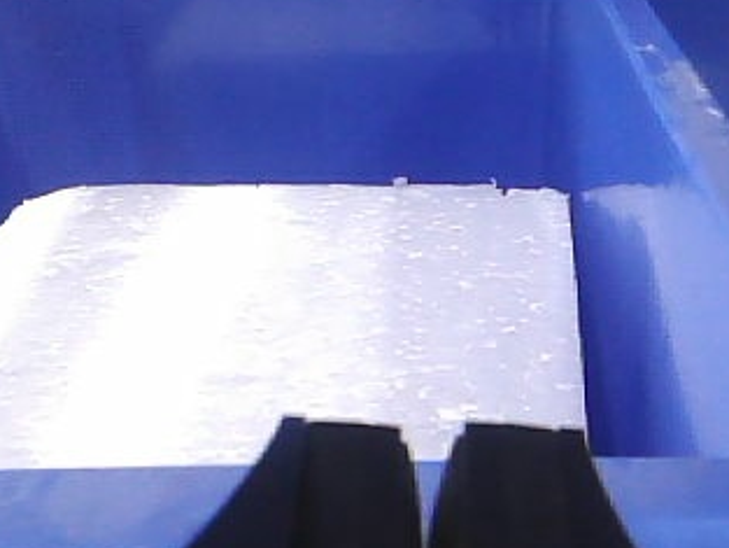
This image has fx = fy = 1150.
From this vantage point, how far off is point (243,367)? ~14.9 inches
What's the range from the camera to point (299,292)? ~16.7 inches
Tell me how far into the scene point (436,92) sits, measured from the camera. ~24.0 inches
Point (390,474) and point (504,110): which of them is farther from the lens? point (504,110)
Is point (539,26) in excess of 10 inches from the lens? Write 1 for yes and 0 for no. 1
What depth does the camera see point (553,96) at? ~22.1 inches
